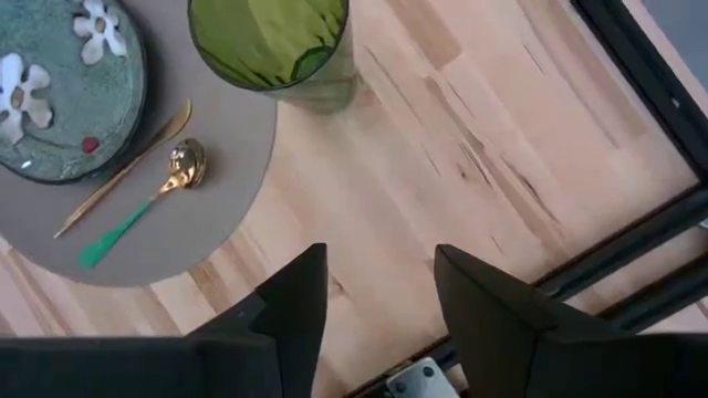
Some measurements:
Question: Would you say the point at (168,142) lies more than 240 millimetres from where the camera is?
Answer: yes

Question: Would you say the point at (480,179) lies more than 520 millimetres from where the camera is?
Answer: no

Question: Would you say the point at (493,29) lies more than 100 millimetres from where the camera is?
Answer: yes

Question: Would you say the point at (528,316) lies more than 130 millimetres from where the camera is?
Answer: no

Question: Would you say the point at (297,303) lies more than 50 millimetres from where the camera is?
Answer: yes

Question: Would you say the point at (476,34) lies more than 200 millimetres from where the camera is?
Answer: yes

